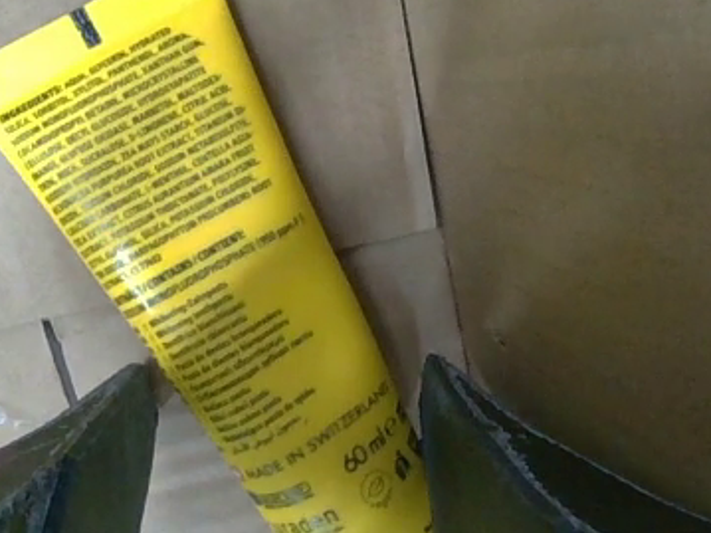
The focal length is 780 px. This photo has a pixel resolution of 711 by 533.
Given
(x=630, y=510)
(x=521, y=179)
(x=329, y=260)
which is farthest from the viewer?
(x=329, y=260)

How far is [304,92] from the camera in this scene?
0.146 meters

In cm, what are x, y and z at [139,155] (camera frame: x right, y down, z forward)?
(-3.5, -1.8, 12.5)

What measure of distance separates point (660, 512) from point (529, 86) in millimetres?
56

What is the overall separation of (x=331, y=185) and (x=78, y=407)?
6.4cm

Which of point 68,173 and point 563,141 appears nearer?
point 563,141

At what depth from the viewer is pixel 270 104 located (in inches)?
5.70

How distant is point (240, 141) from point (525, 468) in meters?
0.069

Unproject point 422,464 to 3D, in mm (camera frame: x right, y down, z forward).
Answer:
(12, 37, 145)

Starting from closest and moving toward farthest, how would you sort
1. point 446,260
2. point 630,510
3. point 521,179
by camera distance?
point 630,510
point 521,179
point 446,260

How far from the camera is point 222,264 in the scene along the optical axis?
0.127 metres

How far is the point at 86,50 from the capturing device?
0.123 m

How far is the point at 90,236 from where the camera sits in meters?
0.126

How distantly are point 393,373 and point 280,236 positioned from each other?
0.147ft

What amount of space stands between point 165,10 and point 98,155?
0.026 m

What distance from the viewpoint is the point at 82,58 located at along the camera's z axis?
12.3 cm

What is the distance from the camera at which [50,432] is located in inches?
4.03

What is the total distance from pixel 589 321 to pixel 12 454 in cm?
7.7

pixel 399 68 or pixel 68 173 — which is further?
pixel 399 68

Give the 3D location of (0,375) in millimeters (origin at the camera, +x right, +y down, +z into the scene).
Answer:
(-67, 21, 142)

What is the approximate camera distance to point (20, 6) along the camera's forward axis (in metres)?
0.133

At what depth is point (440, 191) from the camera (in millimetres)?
151

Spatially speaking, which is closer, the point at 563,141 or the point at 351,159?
the point at 563,141
